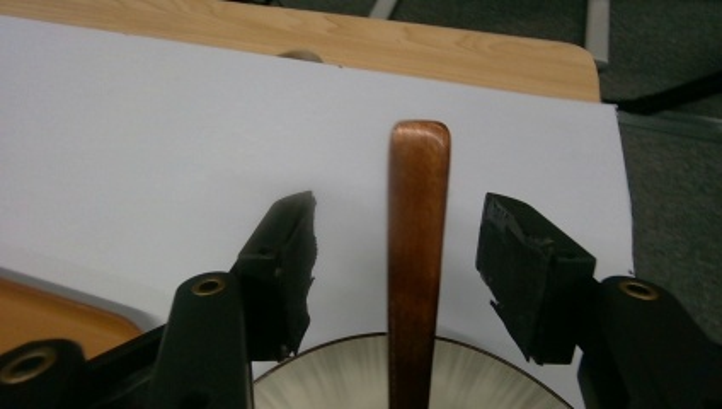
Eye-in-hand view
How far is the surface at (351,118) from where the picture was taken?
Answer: 26.3 cm.
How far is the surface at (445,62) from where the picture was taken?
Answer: 32.5 cm.
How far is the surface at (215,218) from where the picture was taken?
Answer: 22.3 cm.
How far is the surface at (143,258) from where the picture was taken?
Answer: 21.1 cm.
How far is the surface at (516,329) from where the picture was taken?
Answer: 8.1 cm.
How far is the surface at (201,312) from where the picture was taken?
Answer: 6.1 cm.
